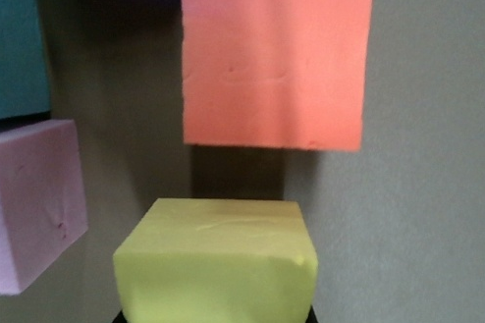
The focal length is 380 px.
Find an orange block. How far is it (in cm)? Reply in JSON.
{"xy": [278, 14], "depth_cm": 11.5}
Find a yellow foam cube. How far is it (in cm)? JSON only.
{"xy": [217, 274], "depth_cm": 11.8}
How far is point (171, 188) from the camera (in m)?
0.20
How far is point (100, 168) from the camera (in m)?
0.20
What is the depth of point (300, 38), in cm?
11.7
